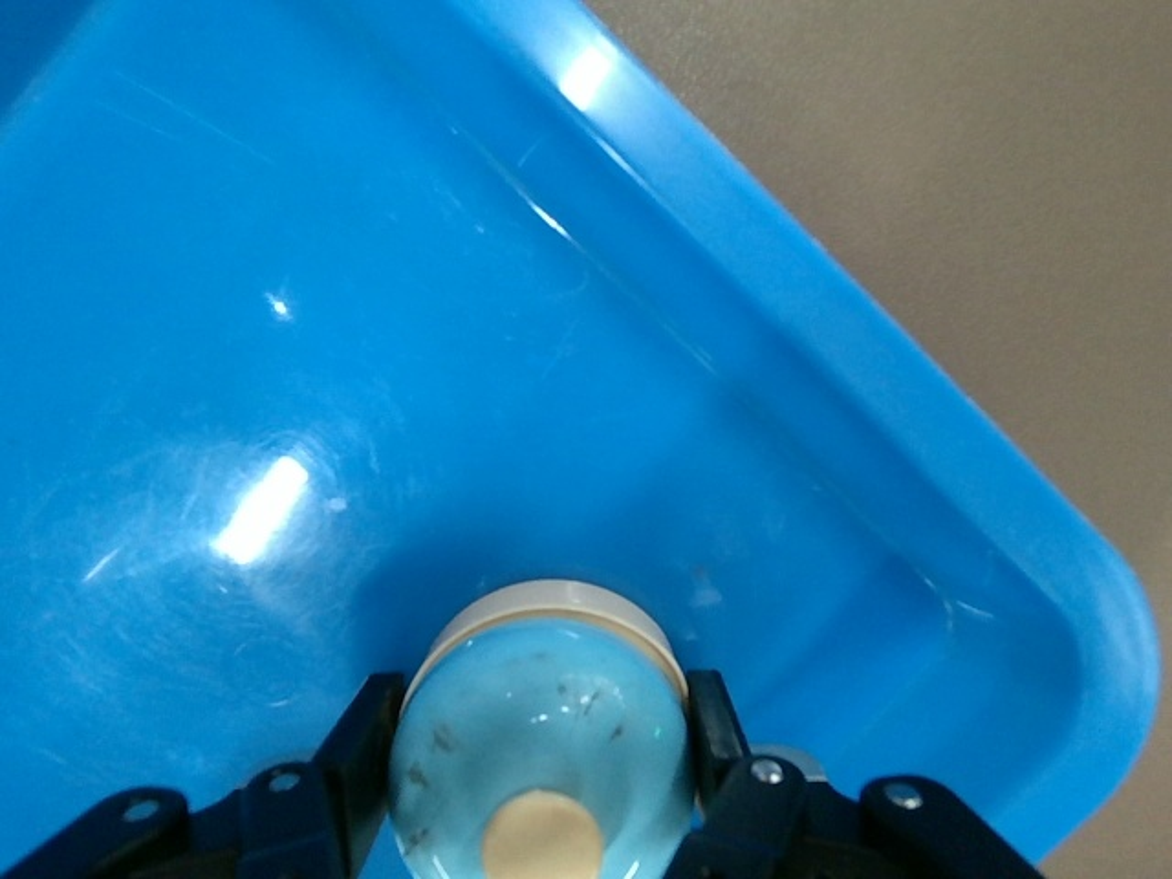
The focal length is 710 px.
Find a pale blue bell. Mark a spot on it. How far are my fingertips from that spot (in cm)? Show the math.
Where the fingertips would meet: pixel (543, 700), depth ≈ 16.4 cm
Pale blue bell: pixel (542, 726), depth ≈ 12.2 cm
Forward = object depth - fingertip depth = 12.2 - 16.4 = -4.2 cm
Right of the fingertips ≈ 0.3 cm
Down from the fingertips ≈ -1.1 cm
Straight-line distance = sqrt(forward^2 + right^2 + down^2) = sqrt((-4.2)^2 + 0.3^2 + (-1.1)^2) = 4.4 cm
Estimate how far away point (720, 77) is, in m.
0.140
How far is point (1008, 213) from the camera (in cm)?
14.6
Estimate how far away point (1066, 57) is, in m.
0.142
